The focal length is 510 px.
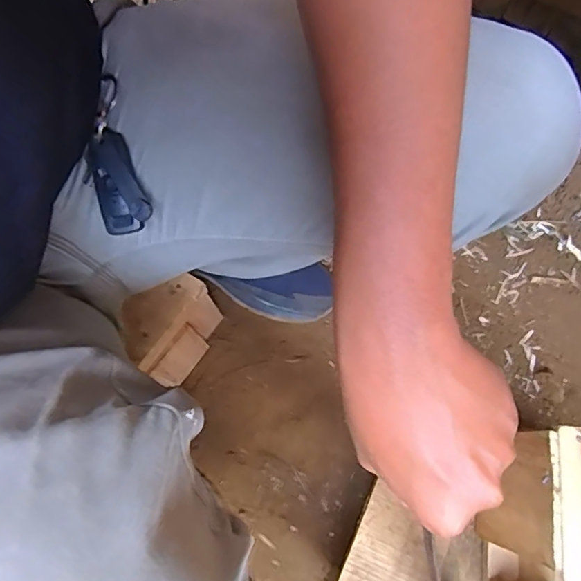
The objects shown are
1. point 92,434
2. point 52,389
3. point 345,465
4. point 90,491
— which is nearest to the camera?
point 90,491

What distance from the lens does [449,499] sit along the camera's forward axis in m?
0.240

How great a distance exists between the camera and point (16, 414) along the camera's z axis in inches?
9.55

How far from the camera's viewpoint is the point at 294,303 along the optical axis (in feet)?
2.151

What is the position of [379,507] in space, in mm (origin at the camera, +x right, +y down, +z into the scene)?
(92, 221, 526)

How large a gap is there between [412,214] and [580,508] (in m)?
0.303

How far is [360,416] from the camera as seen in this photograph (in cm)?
24.4

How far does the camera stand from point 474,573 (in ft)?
1.632

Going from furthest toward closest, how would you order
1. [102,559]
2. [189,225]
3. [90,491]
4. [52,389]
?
[189,225] > [52,389] > [90,491] > [102,559]

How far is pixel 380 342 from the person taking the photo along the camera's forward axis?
8.79 inches

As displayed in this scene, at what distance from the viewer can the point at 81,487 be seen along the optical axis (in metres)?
0.213

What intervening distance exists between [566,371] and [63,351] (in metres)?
0.638

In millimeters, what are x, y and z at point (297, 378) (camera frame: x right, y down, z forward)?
(10, 110, 642)

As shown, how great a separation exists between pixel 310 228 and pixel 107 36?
21.4 centimetres

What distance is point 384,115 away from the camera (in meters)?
0.202

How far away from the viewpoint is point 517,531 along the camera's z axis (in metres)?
0.424

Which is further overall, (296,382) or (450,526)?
(296,382)

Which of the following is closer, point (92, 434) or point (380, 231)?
point (380, 231)

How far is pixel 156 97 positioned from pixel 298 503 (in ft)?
1.549

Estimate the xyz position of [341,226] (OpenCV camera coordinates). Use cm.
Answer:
(2.2, -2.8, 22.0)

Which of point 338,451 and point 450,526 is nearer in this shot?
point 450,526

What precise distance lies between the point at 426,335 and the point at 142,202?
23.2 cm

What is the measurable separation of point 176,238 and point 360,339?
0.218 m
